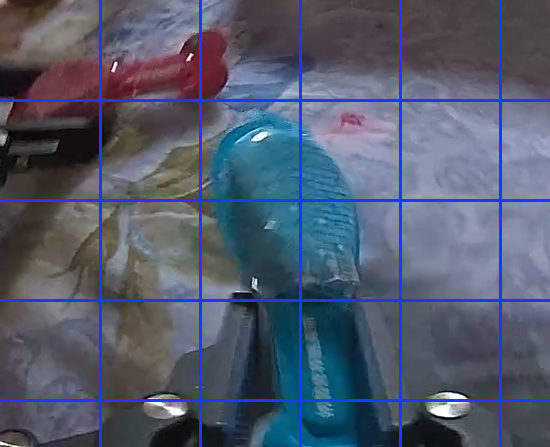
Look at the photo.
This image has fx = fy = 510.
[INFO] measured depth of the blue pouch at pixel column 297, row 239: 11.6 centimeters
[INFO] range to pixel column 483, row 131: 15.3 centimeters
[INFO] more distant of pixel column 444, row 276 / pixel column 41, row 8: pixel column 41, row 8
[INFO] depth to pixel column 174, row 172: 17.4 centimeters
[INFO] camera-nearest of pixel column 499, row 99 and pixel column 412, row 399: pixel column 412, row 399
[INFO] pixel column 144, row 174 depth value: 17.7 centimeters
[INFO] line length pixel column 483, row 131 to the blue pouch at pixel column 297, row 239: 7.9 centimeters
